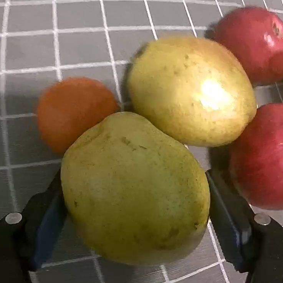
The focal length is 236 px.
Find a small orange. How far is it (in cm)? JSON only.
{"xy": [73, 112], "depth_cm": 11.5}
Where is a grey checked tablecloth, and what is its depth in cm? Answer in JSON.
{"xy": [23, 23], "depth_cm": 16.1}
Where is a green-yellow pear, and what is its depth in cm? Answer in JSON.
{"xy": [134, 189], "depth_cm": 7.8}
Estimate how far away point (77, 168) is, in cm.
8.7
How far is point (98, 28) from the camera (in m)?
0.181
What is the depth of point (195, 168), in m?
0.093
